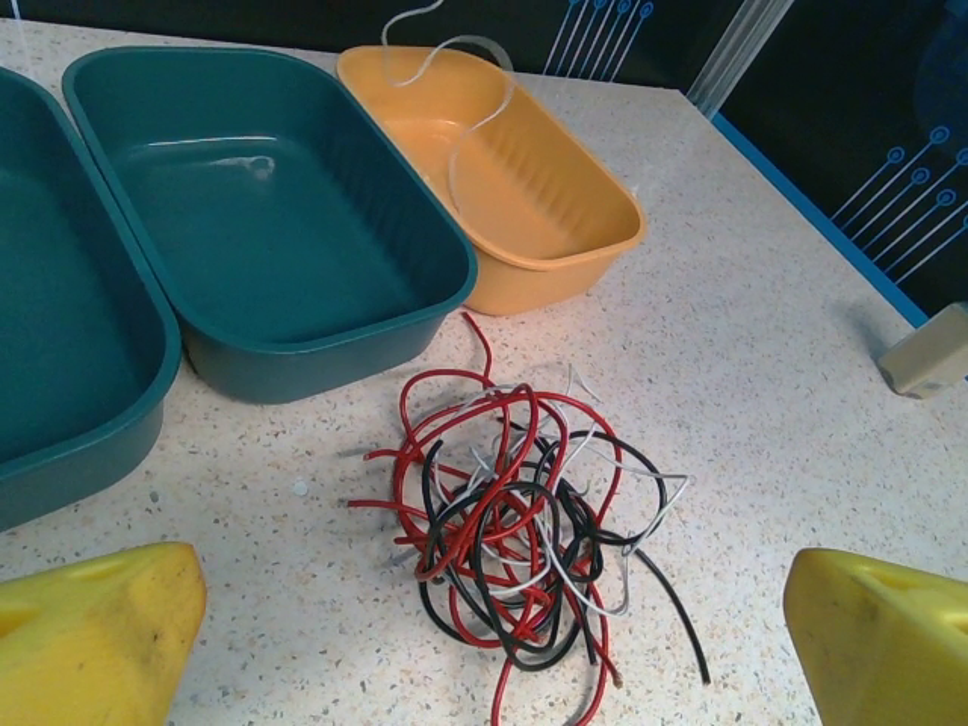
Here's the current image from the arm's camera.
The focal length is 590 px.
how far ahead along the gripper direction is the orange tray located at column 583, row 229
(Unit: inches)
About 16.0 in, forward only.
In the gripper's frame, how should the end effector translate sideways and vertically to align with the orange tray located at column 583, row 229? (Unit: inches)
Shift 2.8 in right and 1.9 in down.
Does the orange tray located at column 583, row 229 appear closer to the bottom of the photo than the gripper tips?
No.
